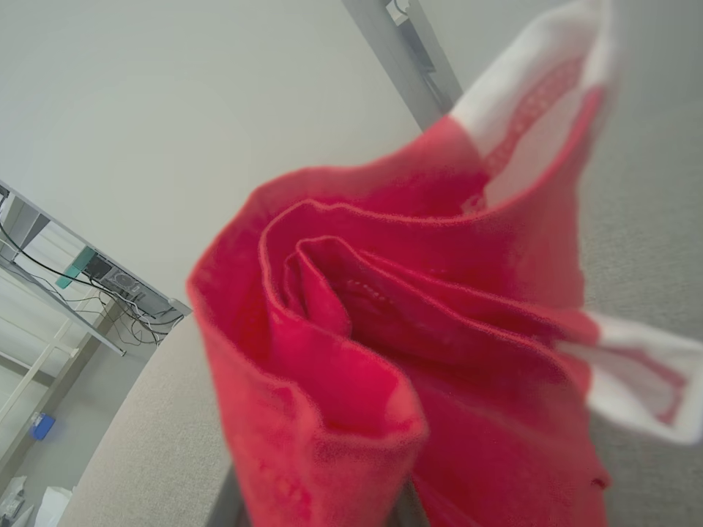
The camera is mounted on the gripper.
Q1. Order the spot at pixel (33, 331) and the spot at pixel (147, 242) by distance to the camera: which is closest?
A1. The spot at pixel (147, 242)

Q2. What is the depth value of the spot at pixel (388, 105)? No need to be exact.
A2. ~50 centimetres

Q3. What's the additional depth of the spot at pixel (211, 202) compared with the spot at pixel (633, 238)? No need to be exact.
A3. ~49 centimetres

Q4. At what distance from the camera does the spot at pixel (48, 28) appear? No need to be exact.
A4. ~48 centimetres

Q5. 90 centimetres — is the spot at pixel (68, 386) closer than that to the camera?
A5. No

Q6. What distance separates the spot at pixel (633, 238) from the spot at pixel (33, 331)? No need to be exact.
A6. ~212 centimetres

